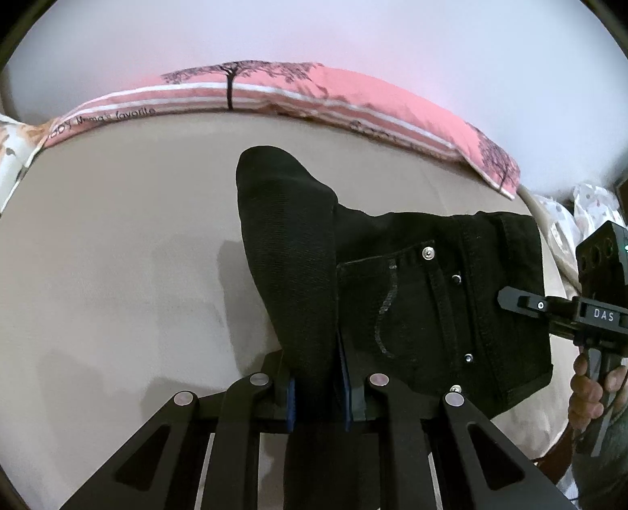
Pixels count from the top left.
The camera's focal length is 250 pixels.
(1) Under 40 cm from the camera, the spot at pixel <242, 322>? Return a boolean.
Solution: true
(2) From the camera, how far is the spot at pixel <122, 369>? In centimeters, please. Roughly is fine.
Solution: Depth: 14 cm.
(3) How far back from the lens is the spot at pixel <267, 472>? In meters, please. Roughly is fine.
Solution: 0.14 m from the camera.
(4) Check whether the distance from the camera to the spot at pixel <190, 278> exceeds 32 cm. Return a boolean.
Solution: false
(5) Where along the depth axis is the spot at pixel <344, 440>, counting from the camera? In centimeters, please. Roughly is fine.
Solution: Looks like 9 cm.
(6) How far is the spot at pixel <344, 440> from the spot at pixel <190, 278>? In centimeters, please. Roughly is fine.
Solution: My estimate is 17 cm.
